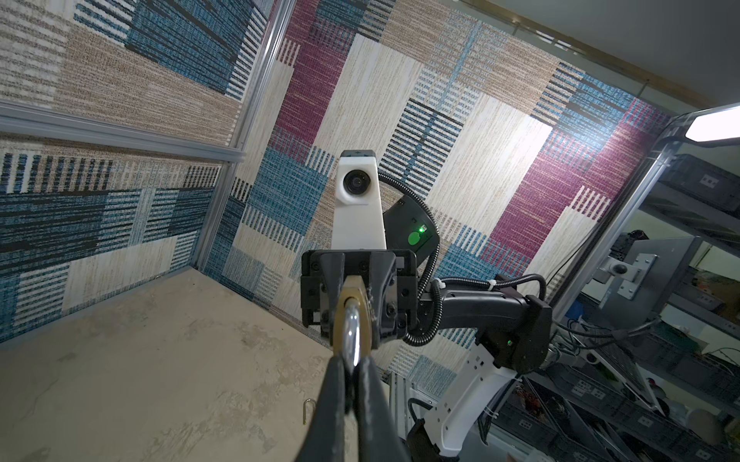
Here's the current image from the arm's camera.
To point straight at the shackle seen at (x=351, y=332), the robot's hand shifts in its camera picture up.
